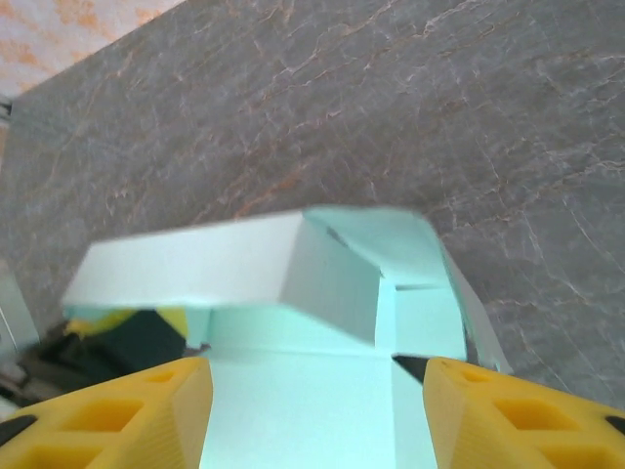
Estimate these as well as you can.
Q: Would the spot at x=469, y=277 be more than 16 centimetres from the camera in this shot?
(1) Yes (2) No
A: 1
Q: Would the flat panel seen at x=293, y=420 be more than 10 centimetres from the camera in this shot?
(1) Yes (2) No
A: 1
Q: Would the raised wall seen at x=195, y=264 be more than 40 centimetres from the camera in this shot?
(1) Yes (2) No
A: 2
